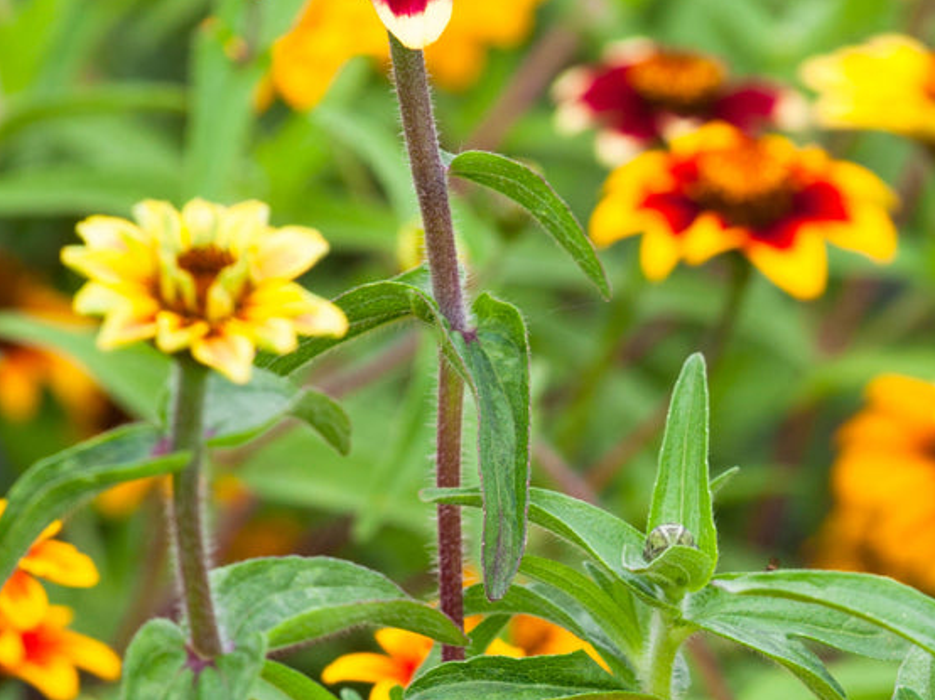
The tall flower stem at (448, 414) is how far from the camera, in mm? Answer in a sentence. The tall flower stem at (448, 414) appears at a camera distance of 348 mm.
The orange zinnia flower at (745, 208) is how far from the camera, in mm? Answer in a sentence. The orange zinnia flower at (745, 208) appears at a camera distance of 444 mm.
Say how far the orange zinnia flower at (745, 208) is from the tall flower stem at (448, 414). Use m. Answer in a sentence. From the orange zinnia flower at (745, 208) to the tall flower stem at (448, 414) it is 0.107 m.
